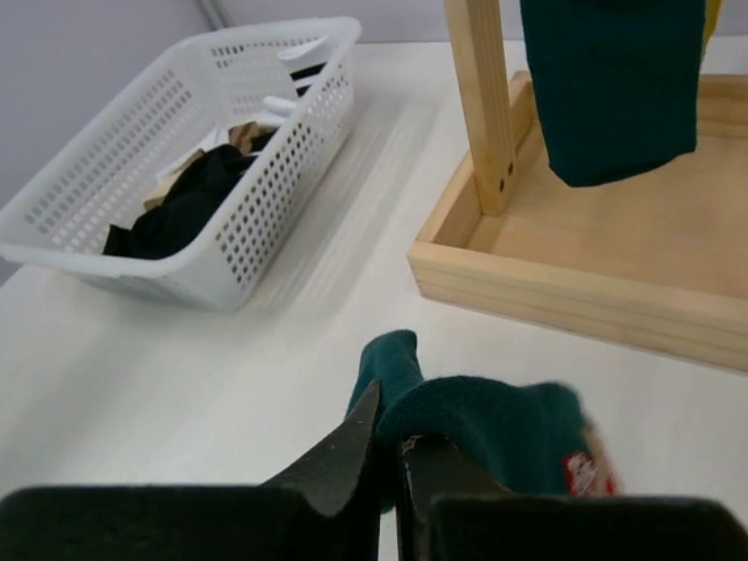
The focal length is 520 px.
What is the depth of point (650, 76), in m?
0.265
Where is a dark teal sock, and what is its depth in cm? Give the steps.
Location: (613, 62)
Edge pixels: (535, 93), (697, 93)
Size in the image = 697 − 535 = 162 px
True size ≈ 8.3 cm
Distance from the camera = focal length × true size ÷ size in the image = 520 × 8.3 ÷ 162 = 26.6 cm
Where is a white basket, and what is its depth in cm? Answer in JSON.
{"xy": [212, 79], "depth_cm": 62.1}
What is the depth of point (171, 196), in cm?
54.9
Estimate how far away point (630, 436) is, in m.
0.307
